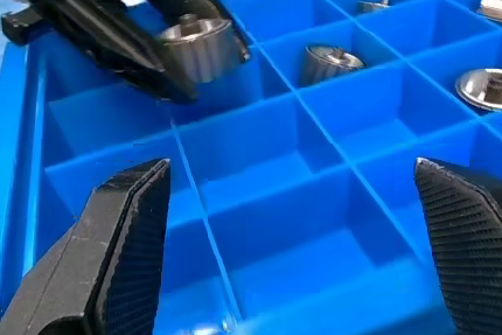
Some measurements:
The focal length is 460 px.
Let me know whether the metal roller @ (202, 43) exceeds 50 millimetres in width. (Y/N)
N

